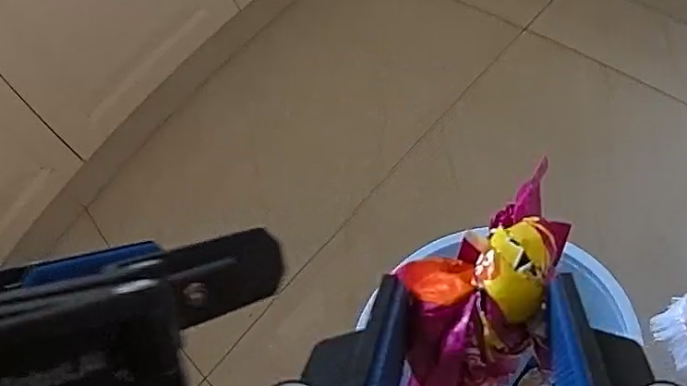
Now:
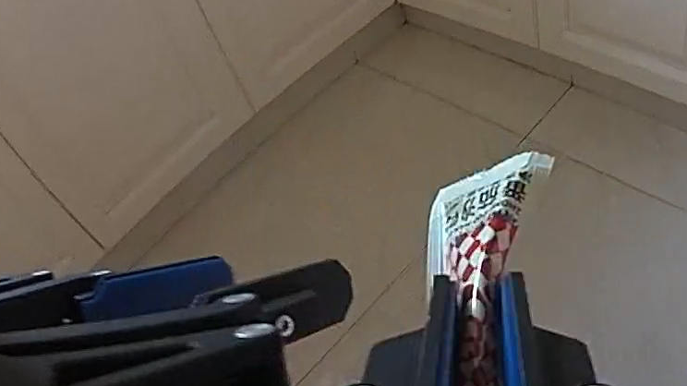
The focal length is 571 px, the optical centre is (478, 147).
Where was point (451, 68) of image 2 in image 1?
out of view
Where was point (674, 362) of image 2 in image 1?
[682, 265]
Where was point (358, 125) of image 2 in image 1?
[349, 19]
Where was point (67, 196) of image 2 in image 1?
[43, 104]
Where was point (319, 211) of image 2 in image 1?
[307, 108]
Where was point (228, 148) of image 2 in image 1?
[212, 47]
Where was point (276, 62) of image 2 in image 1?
out of view
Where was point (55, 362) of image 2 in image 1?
on the gripper
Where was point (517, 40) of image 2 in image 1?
out of view
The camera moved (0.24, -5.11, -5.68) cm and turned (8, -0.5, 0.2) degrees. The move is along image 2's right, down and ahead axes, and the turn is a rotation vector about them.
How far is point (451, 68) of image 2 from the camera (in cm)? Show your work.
Same point in image 1: out of view, so can't triangulate
Estimated depth: about 127.3 cm
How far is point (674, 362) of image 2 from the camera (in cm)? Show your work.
Same point in image 1: (682, 265)
Lens distortion: too large to triangulate
Estimated depth: about 75.6 cm
